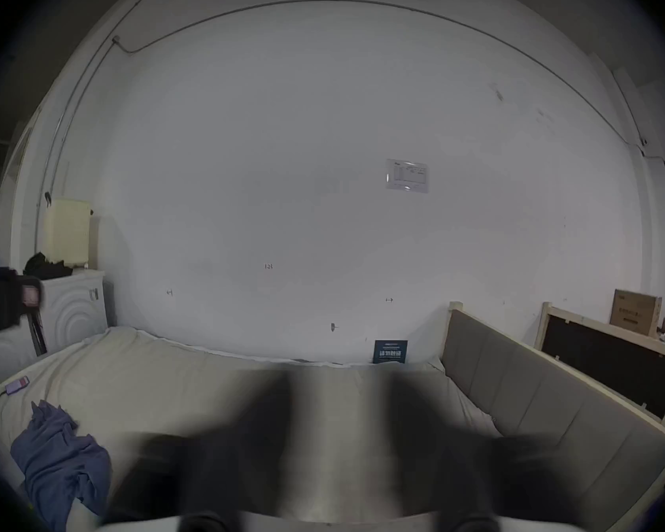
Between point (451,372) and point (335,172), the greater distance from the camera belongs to point (335,172).
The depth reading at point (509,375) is 0.502 metres.
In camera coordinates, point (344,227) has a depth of 1.074 metres.
